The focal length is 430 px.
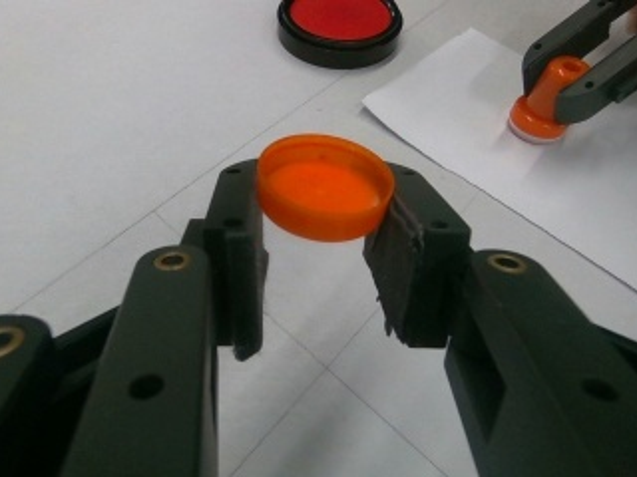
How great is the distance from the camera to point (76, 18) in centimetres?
24.0

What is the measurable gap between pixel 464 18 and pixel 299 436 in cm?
25.5

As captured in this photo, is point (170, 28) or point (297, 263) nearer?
point (297, 263)

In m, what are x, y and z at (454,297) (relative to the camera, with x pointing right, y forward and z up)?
(0.026, 0.086, -0.011)

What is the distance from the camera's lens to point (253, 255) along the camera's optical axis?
0.08 m

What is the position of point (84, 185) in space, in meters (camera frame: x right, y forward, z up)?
(-0.098, 0.175, 0.022)

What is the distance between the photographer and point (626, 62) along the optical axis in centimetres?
18.0

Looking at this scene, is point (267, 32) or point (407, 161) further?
point (267, 32)

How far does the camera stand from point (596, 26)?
0.640 feet

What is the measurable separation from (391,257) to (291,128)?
12.4 cm

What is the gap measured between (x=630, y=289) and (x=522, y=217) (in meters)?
0.04

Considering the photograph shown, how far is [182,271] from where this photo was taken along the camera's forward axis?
7.3 centimetres

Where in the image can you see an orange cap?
(325,185)

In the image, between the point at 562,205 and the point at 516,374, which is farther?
the point at 562,205

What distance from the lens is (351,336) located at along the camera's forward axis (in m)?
0.15

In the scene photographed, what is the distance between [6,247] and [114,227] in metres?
0.04

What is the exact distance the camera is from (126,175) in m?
0.18

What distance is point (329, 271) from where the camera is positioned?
0.535ft
